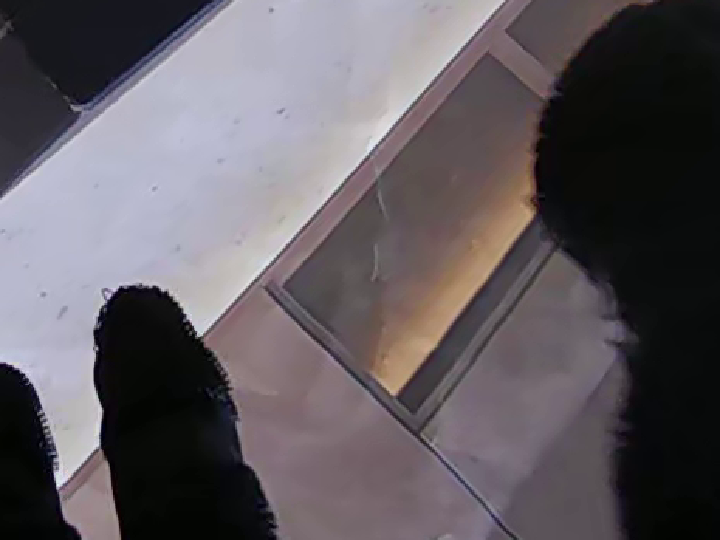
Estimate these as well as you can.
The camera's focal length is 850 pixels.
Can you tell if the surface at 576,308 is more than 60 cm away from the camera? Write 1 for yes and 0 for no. 1
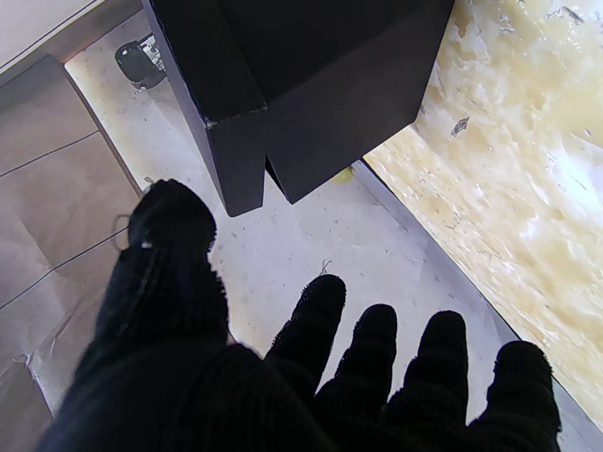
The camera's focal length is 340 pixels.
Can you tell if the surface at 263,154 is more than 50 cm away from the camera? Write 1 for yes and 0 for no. 0
